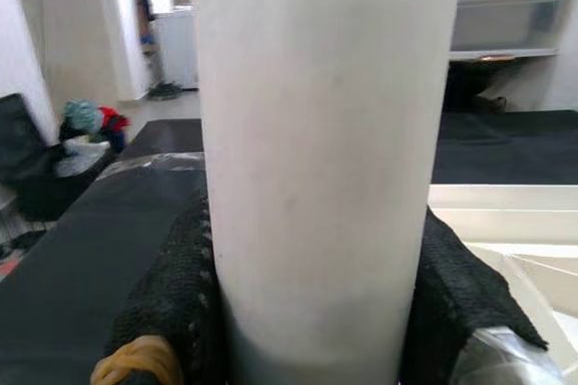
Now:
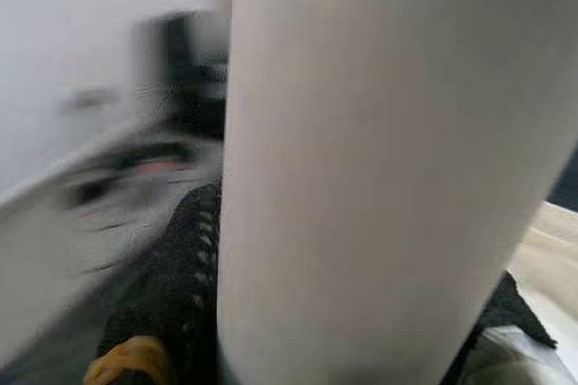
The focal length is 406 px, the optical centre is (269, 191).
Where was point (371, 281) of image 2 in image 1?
out of view
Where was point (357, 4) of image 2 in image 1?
out of view
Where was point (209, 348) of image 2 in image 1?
moved
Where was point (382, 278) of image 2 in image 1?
out of view
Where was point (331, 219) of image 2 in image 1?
out of view
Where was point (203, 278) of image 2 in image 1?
on the gripper
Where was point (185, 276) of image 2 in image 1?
on the gripper
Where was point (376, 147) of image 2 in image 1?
out of view
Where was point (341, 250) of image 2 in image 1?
out of view
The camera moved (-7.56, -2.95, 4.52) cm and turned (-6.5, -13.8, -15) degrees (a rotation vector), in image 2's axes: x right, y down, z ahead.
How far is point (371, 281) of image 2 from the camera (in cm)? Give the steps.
In image 1: out of view, so can't triangulate
Estimated depth ≈ 6.0 cm
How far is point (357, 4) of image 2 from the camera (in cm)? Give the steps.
In image 1: out of view, so can't triangulate
Estimated depth ≈ 5.3 cm
